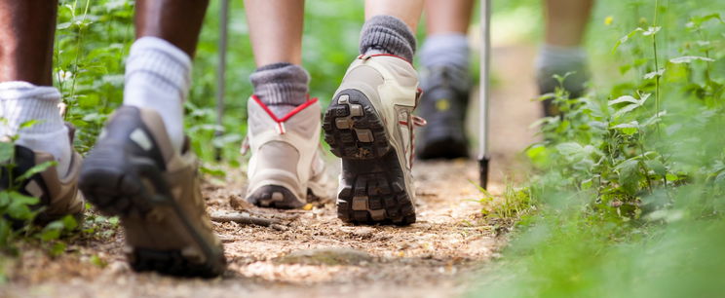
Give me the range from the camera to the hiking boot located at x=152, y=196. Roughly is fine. 1.2 metres
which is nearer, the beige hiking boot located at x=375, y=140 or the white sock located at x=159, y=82 the white sock
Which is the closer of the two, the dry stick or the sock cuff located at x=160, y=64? the sock cuff
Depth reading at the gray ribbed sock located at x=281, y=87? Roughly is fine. 1.9 metres
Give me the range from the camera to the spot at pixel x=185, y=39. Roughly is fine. 1.3 metres
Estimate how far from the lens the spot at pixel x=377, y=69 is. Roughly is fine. 1.6 metres
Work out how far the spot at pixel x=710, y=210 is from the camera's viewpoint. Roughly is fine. 1.5 metres
